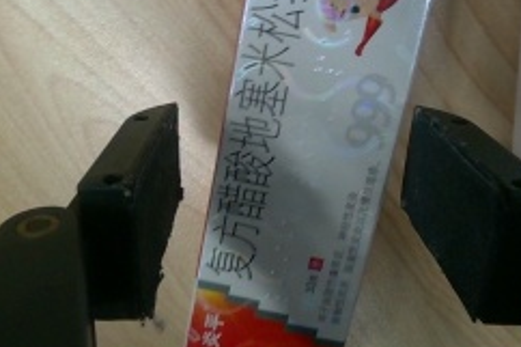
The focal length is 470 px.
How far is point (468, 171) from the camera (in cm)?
7.6
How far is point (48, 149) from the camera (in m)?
0.136
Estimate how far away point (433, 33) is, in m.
0.124
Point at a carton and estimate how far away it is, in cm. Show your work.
Pixel: (317, 132)
Edges: (230, 103), (397, 133)
Size in pixels = sqrt((397 - 230)**2 + (133 - 103)**2) = 170 px
Real size ~ 3.8 cm
Distance = focal length * real size / size in pixels = 470 * 3.8 / 170 = 10.5 cm
